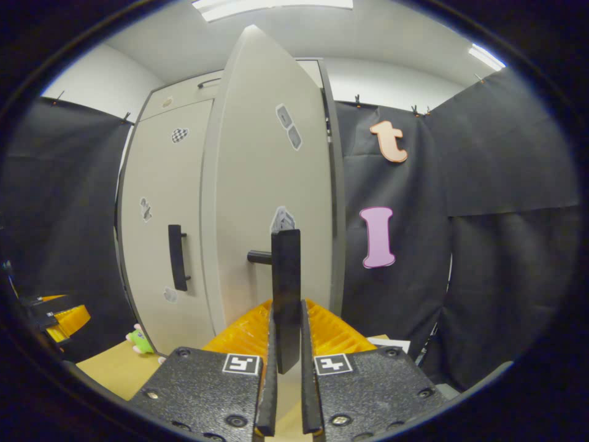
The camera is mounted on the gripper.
* **camera depth of the point at (x=351, y=145) (centimetres):** 89.2
* **depth to the point at (x=253, y=255) (centimetres):** 13.7
* **the point at (x=154, y=127) to the point at (x=311, y=341) depth separation (centimetres):** 27.3
